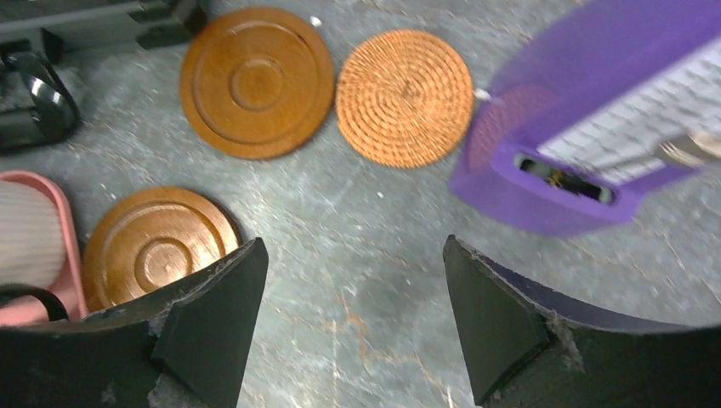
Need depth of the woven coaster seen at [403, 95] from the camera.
about 25.6 centimetres
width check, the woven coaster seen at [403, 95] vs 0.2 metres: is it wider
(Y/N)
N
